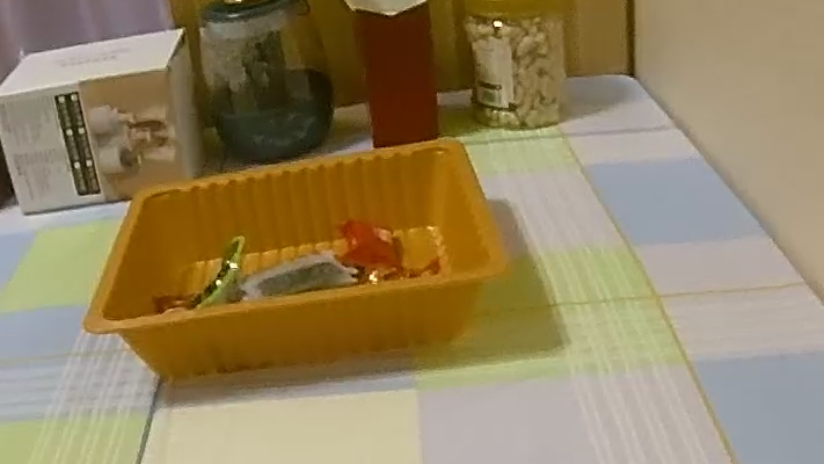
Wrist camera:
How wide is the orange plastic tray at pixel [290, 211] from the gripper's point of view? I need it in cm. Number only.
27
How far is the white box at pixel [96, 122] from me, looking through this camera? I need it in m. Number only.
0.79
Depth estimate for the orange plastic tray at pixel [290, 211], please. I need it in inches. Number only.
28
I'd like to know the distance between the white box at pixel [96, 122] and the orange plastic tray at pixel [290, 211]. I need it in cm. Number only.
24
